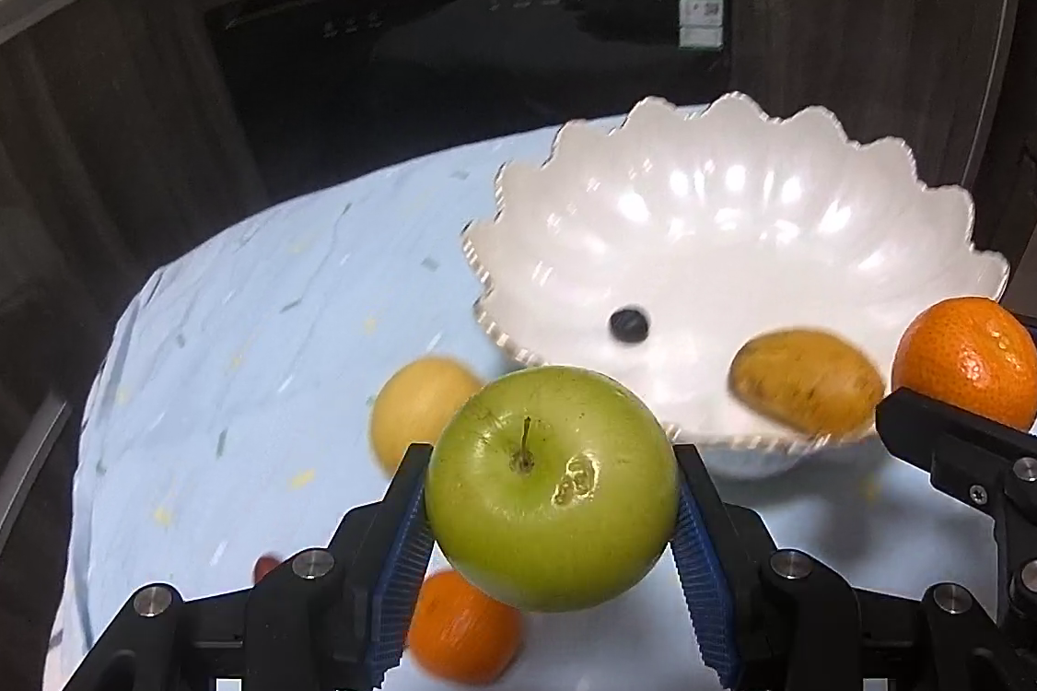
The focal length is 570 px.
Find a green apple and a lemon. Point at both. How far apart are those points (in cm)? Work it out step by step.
Green apple: pixel (549, 486), depth ≈ 8.8 cm
Lemon: pixel (426, 392), depth ≈ 23.6 cm
Offset in the image plane ≈ 5.3 cm
Depth offset = 23.6 − 8.8 = 14.8 cm
Distance = √(offset in the image plane² + depth offset²) = √(5.3² + 14.8²) = 15.7 cm
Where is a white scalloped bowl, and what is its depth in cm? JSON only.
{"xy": [728, 221], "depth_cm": 35.9}
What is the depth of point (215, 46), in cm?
54.3
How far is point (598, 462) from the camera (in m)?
0.090
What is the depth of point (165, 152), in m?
0.544
